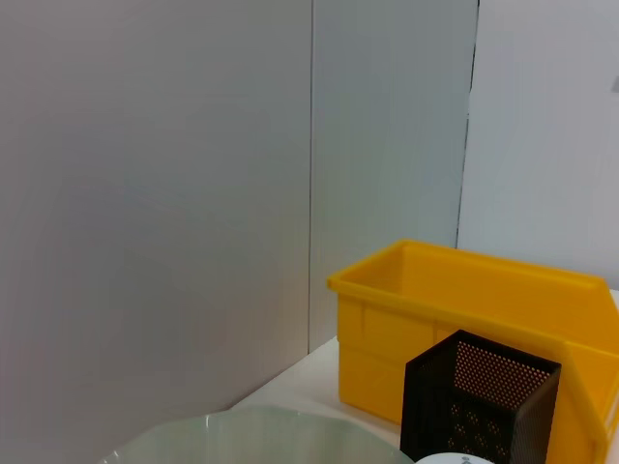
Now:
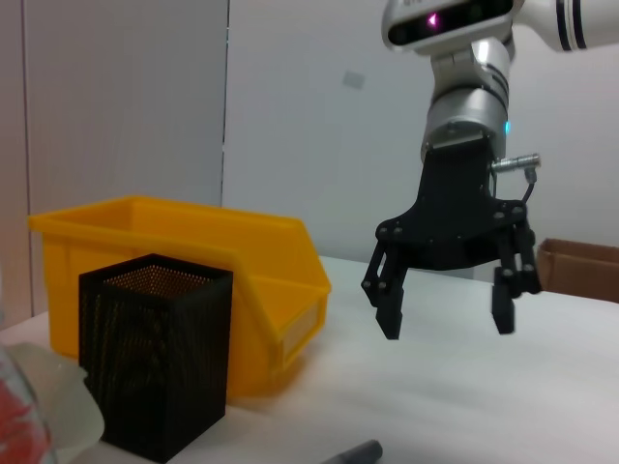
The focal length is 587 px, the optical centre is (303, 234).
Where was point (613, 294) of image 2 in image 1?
out of view
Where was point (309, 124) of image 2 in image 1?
[568, 136]
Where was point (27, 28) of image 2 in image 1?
[313, 85]
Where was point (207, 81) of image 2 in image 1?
[454, 98]
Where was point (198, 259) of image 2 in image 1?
[514, 342]
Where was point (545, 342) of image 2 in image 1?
out of view
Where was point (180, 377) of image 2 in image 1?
out of view
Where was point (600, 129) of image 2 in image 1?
out of view
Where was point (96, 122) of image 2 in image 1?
[362, 162]
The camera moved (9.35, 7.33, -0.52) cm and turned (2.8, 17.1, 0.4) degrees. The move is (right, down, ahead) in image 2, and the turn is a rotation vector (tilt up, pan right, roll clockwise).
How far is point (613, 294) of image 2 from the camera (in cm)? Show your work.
Same point in image 1: out of view, so can't triangulate
Depth by eye: about 259.5 cm
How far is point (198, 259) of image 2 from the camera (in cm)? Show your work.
Same point in image 1: (514, 342)
Lens distortion: small
Without the rotation = (514, 342) rotated by (-2.8, -17.1, -0.4) degrees = (332, 364)
Shift in x = 332 - 198 = 134 px
Pixels from centre = 332 - 303 = 29 px
Depth = (focal length * move right - pixels from centre * move ahead) / shift = (587 * 9.35 - 29 * (-0.52)) / 134 = (5488.45 - (-15.08)) / 134 = 5503.53 / 134 = 41.1 cm
